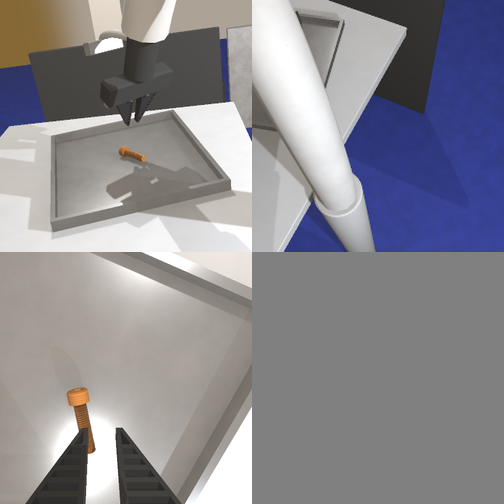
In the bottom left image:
Exercise: find the lateral displacement from the fingertips to the bolt at (82, 412). (Unit: cm)
I'd say 1.6 cm to the left.
Looking down the gripper's axis, how far ahead of the tips is the bolt at (82, 412) in cm?
Roughly 4.3 cm ahead of the tips.
